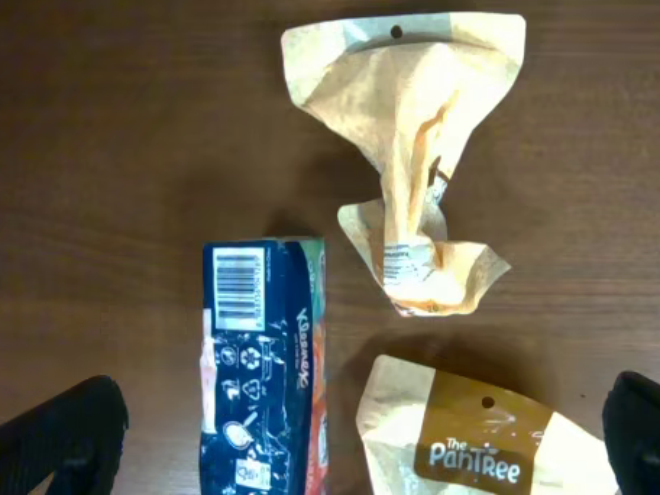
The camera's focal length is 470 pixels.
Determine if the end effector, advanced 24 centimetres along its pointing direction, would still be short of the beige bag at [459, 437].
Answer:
no
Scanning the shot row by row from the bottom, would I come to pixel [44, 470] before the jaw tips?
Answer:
yes
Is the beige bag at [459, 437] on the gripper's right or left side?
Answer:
right
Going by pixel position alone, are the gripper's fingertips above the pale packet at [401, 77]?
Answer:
no
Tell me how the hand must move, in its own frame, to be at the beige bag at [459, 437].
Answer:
right by 4.8 centimetres, down by 15.8 centimetres, forward by 12.6 centimetres
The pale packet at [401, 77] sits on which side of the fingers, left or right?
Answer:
right
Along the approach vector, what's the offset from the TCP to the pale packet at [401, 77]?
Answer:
approximately 21.0 centimetres
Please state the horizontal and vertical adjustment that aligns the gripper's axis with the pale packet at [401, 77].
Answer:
right by 1.3 centimetres, up by 3.5 centimetres
